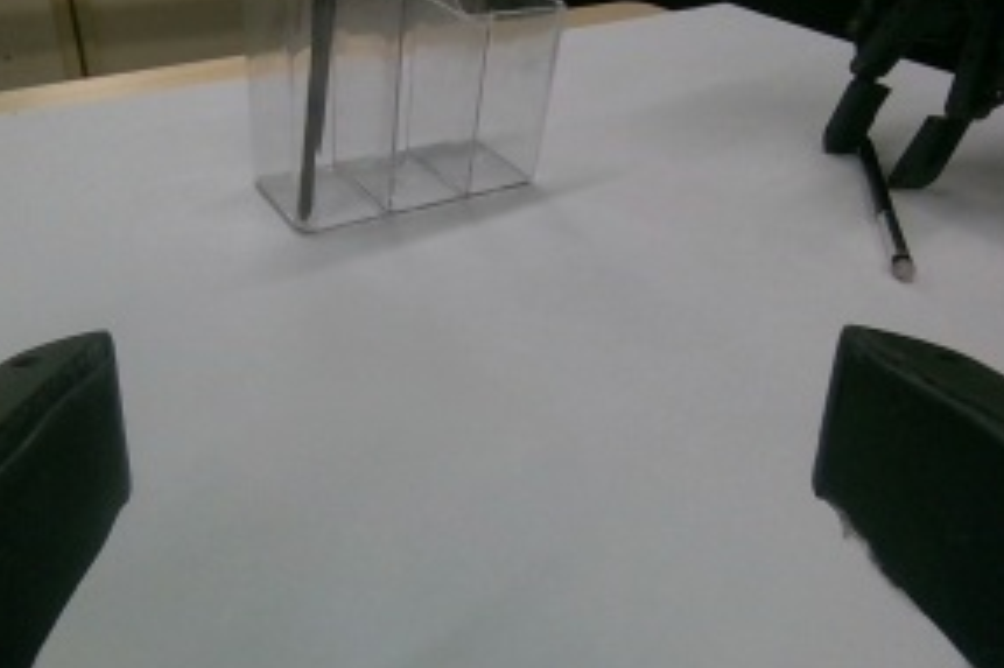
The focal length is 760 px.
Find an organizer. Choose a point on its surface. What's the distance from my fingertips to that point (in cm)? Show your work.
Where the fingertips would meet: at (461, 361), depth ≈ 11.4 cm
Organizer: at (439, 36), depth ≈ 29.7 cm
Forward = object depth - fingertip depth = 29.7 - 11.4 = 18.3 cm
Right of the fingertips ≈ 0.7 cm
Down from the fingertips ≈ -11.5 cm
Distance = sqrt(forward^2 + right^2 + down^2) = sqrt(18.3^2 + 0.7^2 + (-11.5)^2) = 21.6 cm
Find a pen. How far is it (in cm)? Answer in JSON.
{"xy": [904, 267], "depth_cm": 31.7}
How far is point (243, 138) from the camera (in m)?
0.399
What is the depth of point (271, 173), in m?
0.331
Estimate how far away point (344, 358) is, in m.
0.260
